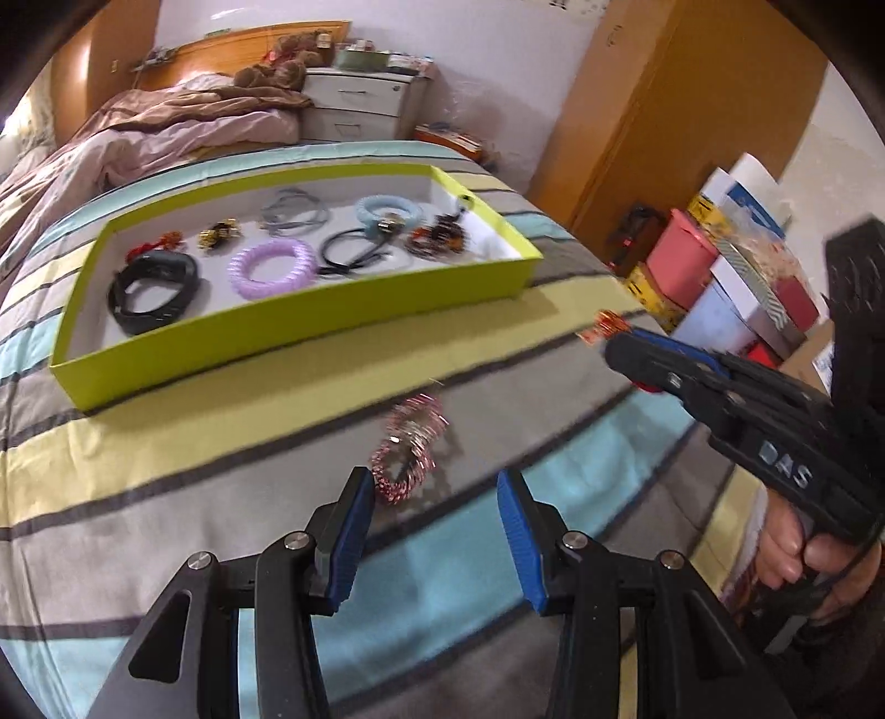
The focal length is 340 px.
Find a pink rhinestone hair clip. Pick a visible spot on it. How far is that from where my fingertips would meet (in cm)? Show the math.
Where the fingertips would meet: pixel (438, 475), depth ≈ 13.1 cm
Pink rhinestone hair clip: pixel (416, 423), depth ≈ 14.5 cm
Forward = object depth - fingertip depth = 14.5 - 13.1 = 1.4 cm
Right of the fingertips ≈ -1.0 cm
Down from the fingertips ≈ -1.9 cm
Straight-line distance = sqrt(forward^2 + right^2 + down^2) = sqrt(1.4^2 + (-1.0)^2 + (-1.9)^2) = 2.6 cm
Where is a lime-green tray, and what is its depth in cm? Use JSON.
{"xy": [192, 345], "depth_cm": 11.6}
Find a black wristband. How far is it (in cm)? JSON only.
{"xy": [164, 265], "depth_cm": 14.0}
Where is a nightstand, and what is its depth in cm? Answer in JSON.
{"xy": [354, 105], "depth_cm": 86.2}
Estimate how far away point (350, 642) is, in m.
0.088
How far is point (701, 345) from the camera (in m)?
0.629
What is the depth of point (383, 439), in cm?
13.8
